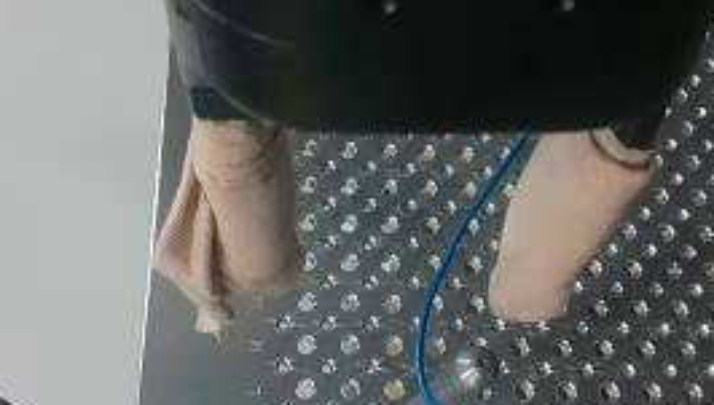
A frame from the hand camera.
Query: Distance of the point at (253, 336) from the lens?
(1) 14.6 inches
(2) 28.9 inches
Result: (1) 14.6 inches
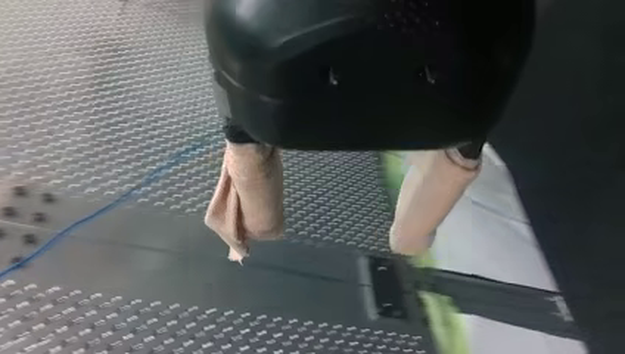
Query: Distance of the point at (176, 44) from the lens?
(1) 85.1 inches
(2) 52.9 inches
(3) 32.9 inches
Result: (3) 32.9 inches
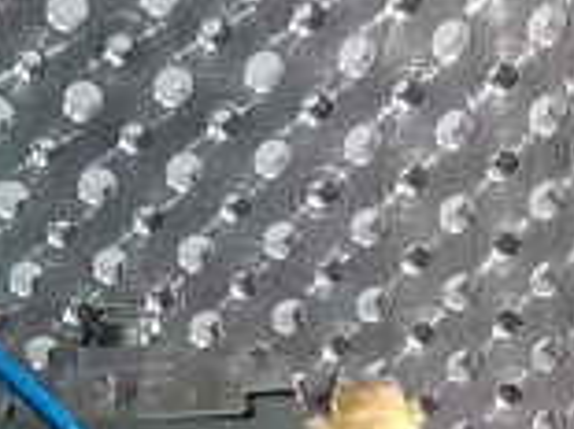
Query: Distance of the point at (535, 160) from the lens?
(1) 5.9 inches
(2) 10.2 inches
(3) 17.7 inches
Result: (2) 10.2 inches
